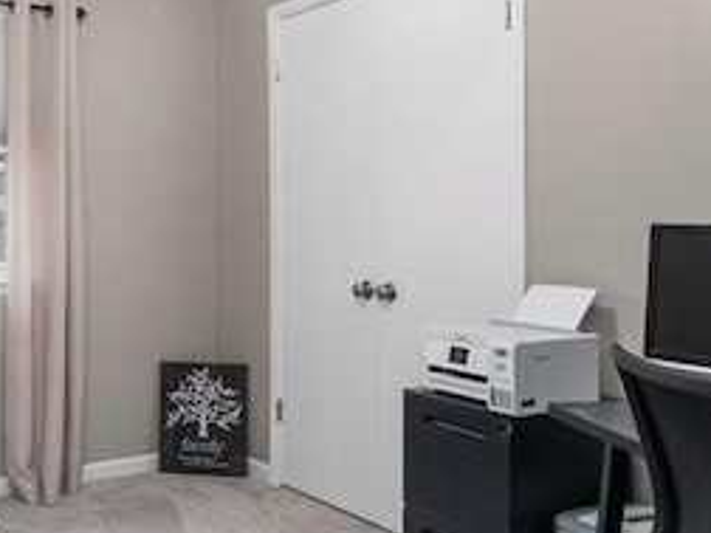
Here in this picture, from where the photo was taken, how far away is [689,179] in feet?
8.47

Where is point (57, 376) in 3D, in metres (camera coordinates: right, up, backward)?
(-1.29, -0.48, -3.54)

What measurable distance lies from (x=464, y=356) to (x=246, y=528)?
4.30ft

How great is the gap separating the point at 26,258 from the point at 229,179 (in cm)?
110

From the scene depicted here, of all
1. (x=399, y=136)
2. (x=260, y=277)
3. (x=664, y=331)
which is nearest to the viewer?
(x=664, y=331)

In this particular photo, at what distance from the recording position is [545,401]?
2.54 meters

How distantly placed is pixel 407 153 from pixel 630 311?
3.24 feet

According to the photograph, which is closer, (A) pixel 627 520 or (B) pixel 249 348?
(A) pixel 627 520

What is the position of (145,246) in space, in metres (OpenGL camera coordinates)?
(-1.02, 0.09, -3.97)

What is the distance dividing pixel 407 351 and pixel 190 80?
1734 mm

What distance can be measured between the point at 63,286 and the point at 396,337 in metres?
1.42

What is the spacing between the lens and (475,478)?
8.32ft

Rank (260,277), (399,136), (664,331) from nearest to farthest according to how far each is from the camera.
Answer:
(664,331) < (399,136) < (260,277)

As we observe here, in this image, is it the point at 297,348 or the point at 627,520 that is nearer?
the point at 627,520

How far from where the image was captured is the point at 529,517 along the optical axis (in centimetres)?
249

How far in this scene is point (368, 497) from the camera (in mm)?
3544

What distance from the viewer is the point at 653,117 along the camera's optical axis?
2.65 meters

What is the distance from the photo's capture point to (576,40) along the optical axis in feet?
9.18

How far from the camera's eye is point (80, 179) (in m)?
3.59

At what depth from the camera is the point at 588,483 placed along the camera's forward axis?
264 centimetres

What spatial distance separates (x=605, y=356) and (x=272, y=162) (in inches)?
66.7

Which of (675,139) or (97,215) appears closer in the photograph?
(675,139)

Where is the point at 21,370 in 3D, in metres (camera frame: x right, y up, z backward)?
(-1.42, -0.45, -3.45)
